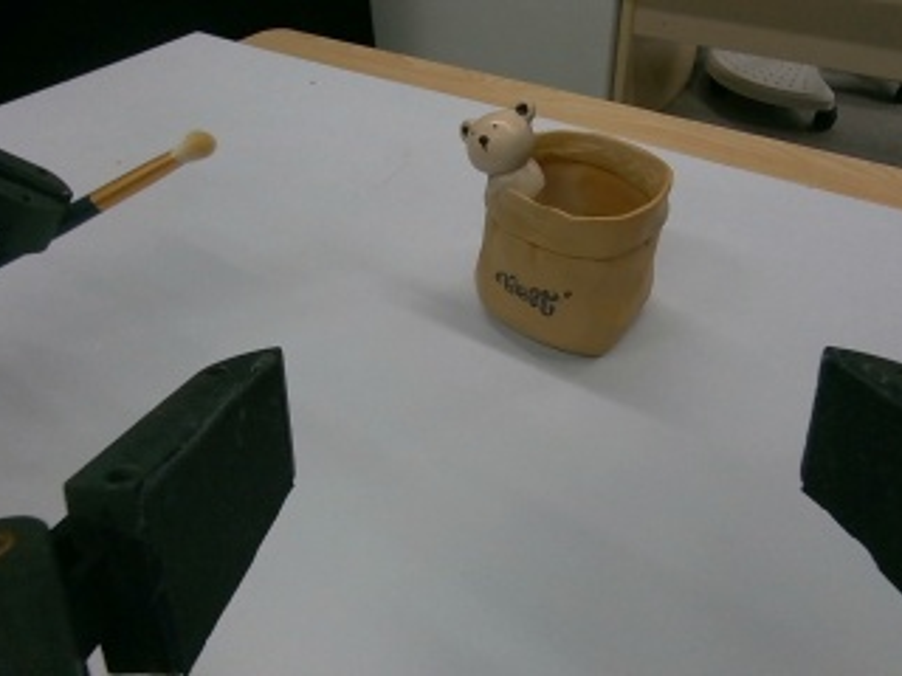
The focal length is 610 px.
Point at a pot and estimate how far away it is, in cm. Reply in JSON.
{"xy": [573, 246], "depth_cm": 24.1}
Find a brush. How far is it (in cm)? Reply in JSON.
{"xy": [150, 170], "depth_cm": 21.4}
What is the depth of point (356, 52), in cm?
63.1
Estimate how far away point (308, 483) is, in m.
0.242
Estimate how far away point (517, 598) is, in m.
0.207
